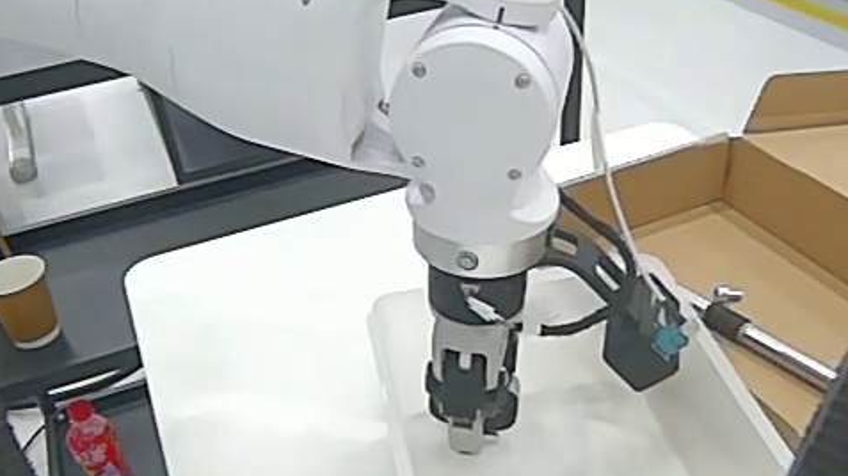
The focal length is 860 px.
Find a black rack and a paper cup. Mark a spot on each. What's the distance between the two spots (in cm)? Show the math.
Black rack: at (8, 73), depth ~ 87.4 cm
Paper cup: at (16, 288), depth ~ 107.6 cm
Offset across the image ~ 24.8 cm
Depth offset = 107.6 - 87.4 = 20.2 cm
Straight-line distance = sqrt(offset across the image**2 + depth offset**2) = sqrt(24.8**2 + 20.2**2) = 32.0 cm
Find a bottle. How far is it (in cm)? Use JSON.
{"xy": [95, 444], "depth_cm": 117.1}
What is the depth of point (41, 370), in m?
1.064
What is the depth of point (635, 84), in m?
2.427
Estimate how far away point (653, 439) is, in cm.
53.4
